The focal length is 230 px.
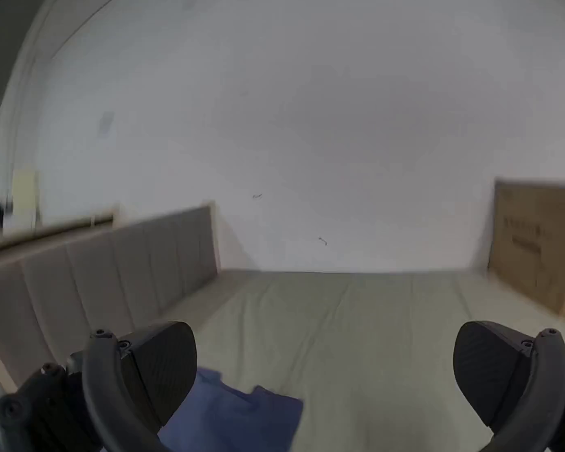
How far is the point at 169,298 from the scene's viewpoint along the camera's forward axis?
2.656 feet

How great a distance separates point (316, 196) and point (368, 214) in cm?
26.6

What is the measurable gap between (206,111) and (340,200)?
0.884m

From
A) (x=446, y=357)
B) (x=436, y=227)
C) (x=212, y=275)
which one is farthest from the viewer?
(x=212, y=275)

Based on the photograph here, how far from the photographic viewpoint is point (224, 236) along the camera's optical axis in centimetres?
127.0

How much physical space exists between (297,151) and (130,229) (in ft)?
2.607

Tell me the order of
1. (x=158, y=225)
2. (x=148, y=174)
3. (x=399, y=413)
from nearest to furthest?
(x=399, y=413) < (x=158, y=225) < (x=148, y=174)

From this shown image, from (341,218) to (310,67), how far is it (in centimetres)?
77.8

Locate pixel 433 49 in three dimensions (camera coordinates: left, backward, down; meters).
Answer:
(-0.714, -0.757, -0.902)

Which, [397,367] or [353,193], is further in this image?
[353,193]

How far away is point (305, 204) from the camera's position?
111.4 centimetres

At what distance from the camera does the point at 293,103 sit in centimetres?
103.3

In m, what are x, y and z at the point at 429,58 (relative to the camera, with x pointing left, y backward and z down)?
(-0.692, -0.778, -0.844)

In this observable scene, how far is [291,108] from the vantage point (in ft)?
3.416

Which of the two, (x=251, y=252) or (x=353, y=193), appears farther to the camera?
(x=251, y=252)

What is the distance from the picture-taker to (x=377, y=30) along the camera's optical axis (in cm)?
82.6

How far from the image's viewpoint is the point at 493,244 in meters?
0.862

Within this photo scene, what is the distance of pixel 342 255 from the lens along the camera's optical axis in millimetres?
1105

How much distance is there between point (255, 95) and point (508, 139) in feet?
4.465

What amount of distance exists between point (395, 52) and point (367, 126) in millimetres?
439

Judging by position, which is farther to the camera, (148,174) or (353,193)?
(148,174)

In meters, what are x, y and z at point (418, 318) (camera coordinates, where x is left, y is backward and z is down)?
(-0.427, -0.625, 0.309)

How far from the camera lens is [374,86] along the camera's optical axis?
2.968ft
